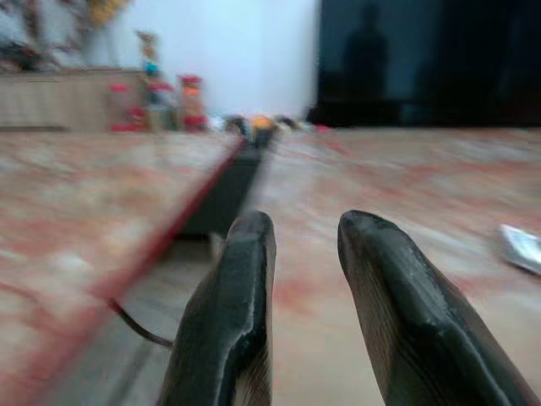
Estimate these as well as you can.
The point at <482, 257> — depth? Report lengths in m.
0.31 meters
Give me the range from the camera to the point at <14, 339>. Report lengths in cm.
23 centimeters
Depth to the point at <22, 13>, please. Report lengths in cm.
124 centimeters
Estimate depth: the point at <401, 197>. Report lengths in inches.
18 inches
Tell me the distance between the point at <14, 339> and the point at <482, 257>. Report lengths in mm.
377 millimeters
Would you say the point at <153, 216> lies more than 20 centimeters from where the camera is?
yes
